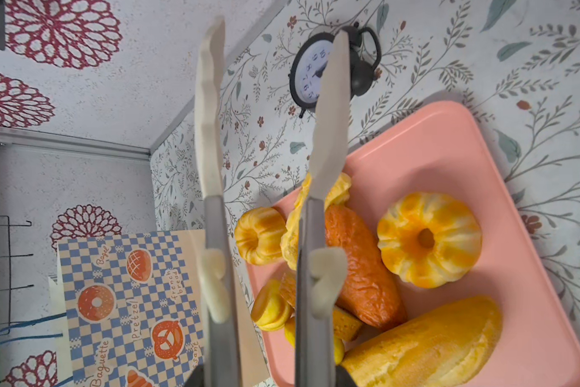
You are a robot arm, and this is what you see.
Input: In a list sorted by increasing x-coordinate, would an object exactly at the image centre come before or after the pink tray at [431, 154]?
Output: Before
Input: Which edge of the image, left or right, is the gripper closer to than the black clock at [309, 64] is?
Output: Left
